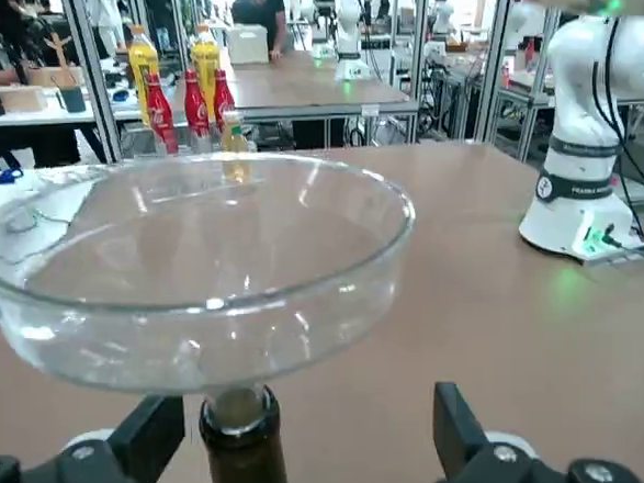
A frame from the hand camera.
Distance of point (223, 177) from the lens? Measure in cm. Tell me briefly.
Somewhere near 19 centimetres.

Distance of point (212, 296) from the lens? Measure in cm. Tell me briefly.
Somewhere near 17 centimetres.

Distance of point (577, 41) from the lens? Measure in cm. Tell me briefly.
Somewhere near 64 centimetres.

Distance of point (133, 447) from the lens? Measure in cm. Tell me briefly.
Somewhere near 11 centimetres.

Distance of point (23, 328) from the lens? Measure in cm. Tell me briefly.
Somewhere near 10 centimetres.

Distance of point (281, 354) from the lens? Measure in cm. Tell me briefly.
Somewhere near 10 centimetres.

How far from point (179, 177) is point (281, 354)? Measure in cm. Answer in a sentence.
They're about 11 centimetres apart.

